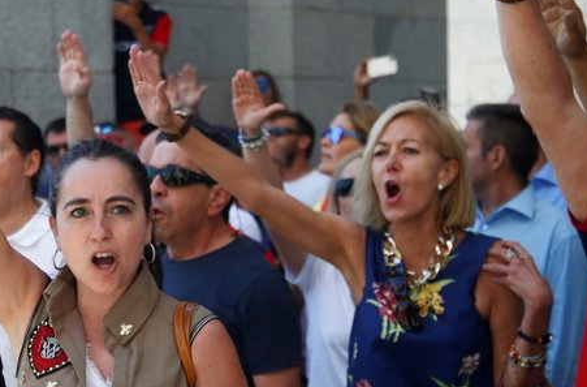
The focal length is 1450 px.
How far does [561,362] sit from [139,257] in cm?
232

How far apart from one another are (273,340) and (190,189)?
0.70 meters

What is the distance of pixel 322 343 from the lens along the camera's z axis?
5.54m

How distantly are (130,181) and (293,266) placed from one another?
2602 millimetres

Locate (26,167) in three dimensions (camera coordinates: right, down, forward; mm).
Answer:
(-1060, -105, 5715)

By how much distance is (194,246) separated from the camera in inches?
215

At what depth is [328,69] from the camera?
11.3 metres

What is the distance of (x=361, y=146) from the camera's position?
783 cm

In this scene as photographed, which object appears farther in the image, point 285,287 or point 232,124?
point 232,124

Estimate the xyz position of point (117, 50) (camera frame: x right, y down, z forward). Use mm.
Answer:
(-1169, -956, 9635)

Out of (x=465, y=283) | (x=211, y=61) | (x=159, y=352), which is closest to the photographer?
(x=159, y=352)

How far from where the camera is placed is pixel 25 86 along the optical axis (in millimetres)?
8622

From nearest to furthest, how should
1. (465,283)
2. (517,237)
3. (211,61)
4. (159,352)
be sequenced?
1. (159,352)
2. (465,283)
3. (517,237)
4. (211,61)

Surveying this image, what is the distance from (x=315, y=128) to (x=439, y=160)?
642 cm

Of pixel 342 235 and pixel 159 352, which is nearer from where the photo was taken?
pixel 159 352

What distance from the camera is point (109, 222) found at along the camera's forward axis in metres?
3.64

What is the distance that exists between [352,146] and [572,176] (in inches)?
152

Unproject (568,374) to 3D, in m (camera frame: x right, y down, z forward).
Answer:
(1.02, 0.68, 5.52)

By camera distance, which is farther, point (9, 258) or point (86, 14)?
point (86, 14)

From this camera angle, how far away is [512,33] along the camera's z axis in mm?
3992

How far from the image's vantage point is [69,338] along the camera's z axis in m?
3.56

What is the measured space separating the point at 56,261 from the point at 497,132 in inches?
103

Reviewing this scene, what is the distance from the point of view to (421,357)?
14.9 ft
